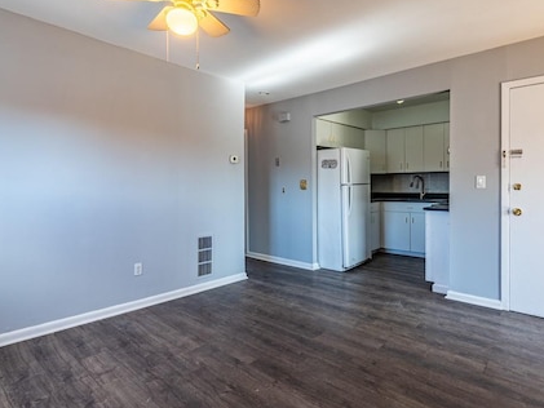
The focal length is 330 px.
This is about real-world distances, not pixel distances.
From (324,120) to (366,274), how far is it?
241 centimetres

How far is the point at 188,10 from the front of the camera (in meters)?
2.04

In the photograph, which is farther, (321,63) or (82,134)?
(321,63)

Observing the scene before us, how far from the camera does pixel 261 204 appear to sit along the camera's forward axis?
221 inches

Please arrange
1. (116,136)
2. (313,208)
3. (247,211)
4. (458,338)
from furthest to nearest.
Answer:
(247,211) > (313,208) > (116,136) > (458,338)

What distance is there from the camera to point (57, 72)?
291cm

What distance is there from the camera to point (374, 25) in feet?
8.95

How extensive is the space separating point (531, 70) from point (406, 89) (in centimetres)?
120

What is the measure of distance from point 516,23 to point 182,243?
3931 millimetres

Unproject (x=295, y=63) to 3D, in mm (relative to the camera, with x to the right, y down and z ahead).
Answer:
(271, -1612, 3645)

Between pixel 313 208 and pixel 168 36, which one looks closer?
pixel 168 36

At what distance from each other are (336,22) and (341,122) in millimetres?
2802

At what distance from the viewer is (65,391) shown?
215 centimetres

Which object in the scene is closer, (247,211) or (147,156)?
(147,156)

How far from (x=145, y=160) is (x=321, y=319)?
2438 millimetres

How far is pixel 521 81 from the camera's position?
3035 mm

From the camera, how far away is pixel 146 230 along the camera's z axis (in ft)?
11.7

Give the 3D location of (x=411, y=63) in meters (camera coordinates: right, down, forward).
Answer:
(1.61, -1.62, 3.62)

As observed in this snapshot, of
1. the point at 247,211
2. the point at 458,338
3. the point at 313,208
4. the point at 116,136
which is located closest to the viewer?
the point at 458,338

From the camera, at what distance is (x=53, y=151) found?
291 cm

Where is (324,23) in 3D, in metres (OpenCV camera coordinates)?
(0.46, -1.56, 2.72)

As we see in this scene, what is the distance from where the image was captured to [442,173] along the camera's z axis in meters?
5.84

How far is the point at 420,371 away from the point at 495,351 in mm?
724
